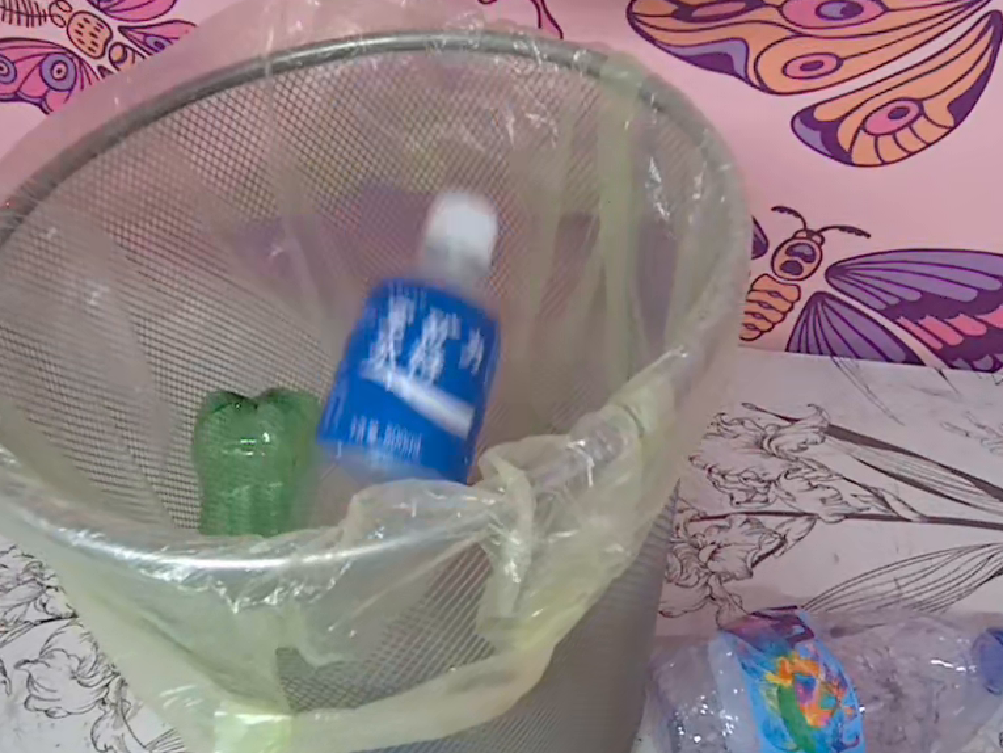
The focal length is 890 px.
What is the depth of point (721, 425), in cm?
59.5
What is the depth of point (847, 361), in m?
0.619
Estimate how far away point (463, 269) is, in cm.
42.7
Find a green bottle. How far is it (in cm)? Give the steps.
Location: (247, 434)
Opposite edges: (193, 461), (308, 461)
Span in the image = 308 - 193 = 115 px
Actual span ≈ 5.1 cm
Distance = focal length · actual span / span in the image = 890 · 5.1 / 115 = 39.5 cm
